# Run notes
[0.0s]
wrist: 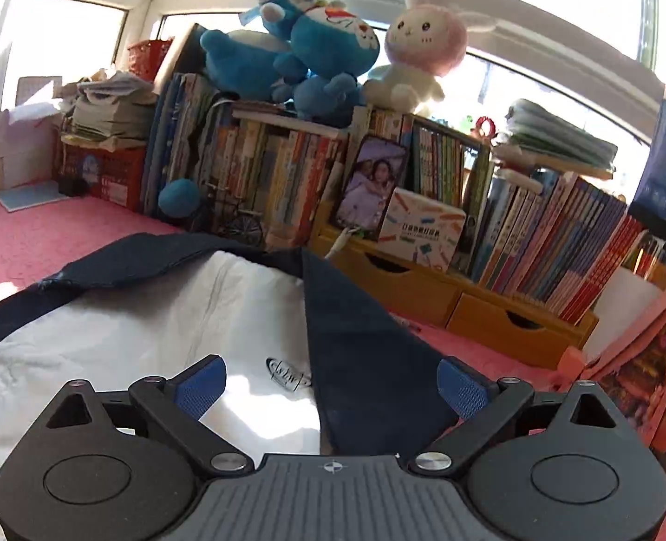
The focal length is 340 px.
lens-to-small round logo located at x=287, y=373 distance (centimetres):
27.6
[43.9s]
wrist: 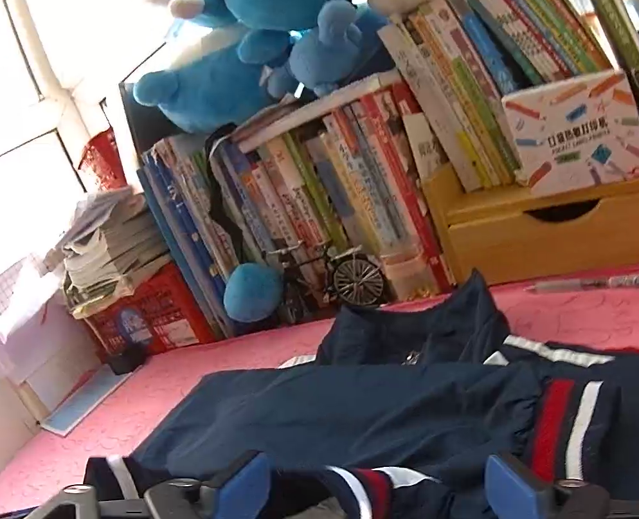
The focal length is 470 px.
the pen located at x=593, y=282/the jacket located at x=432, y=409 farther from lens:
pen
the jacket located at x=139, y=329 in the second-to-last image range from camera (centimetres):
33.0
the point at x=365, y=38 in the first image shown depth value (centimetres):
48.0
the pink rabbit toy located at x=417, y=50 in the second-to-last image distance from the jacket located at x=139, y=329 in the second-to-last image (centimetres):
58.1
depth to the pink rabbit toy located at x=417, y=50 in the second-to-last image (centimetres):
49.2
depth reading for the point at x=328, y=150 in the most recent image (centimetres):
55.2
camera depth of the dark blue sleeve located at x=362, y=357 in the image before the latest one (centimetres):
29.0
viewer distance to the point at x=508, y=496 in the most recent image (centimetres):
9.6
